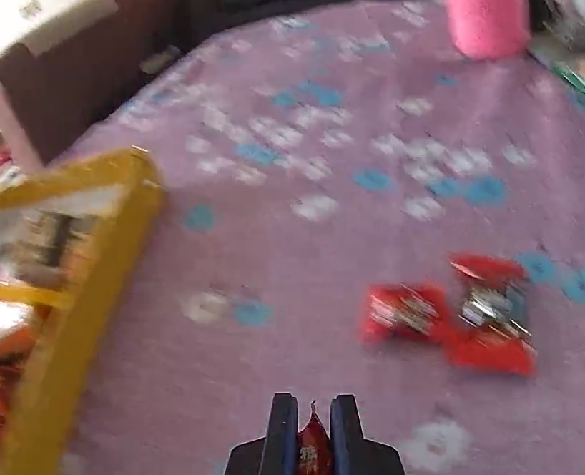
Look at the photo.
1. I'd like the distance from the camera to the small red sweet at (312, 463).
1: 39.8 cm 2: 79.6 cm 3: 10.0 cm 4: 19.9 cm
3
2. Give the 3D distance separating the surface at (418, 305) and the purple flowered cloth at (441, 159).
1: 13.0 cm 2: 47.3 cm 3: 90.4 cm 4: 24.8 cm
1
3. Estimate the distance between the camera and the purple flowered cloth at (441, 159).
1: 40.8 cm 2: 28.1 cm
2
